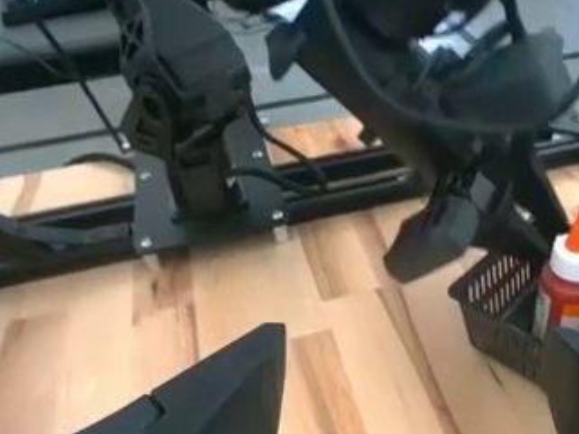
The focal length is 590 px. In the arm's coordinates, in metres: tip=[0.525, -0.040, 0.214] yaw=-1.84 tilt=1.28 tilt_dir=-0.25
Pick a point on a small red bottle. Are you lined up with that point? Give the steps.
Small red bottle: pixel (574, 271)
Spot straight below the gripper: below the image
Error right in the image ~ 0.091 m
Error up in the image ~ 0.168 m
Image right, in the arm's axes = (cos(yaw), sin(yaw)) = (cos(-1.84), sin(-1.84)) = (-0.266, -0.964)
Image up, in the arm's axes = (-sin(yaw), cos(yaw)) = (0.964, -0.266)
Move = error right * image right + error up * image up = 0.091 * (-0.266, -0.964) + 0.168 * (0.964, -0.266) = (0.138, -0.132) m
Target = tip + move = (0.525, -0.040) + (0.138, -0.132) = (0.663, -0.172) m
Length of the move = sqrt(0.138**2 + (-0.132)**2) = 0.191 m
Lined up (within 0.02 m)? 0.191 >= 0.02, so no
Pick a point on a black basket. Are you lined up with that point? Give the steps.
Black basket: pixel (493, 290)
Spot straight below the gripper: below the image
Error right in the image ~ 0.060 m
Error up in the image ~ 0.225 m
Image right, in the arm's axes = (cos(yaw), sin(yaw)) = (cos(-1.84), sin(-1.84)) = (-0.266, -0.964)
Image up, in the arm's axes = (-sin(yaw), cos(yaw)) = (0.964, -0.266)
Move = error right * image right + error up * image up = 0.060 * (-0.266, -0.964) + 0.225 * (0.964, -0.266) = (0.201, -0.118) m
Target = tip + move = (0.525, -0.040) + (0.201, -0.118) = (0.726, -0.158) m
Length of the move = sqrt(0.201**2 + (-0.118)**2) = 0.233 m
Lined up (within 0.02 m)? 0.233 >= 0.02, so no
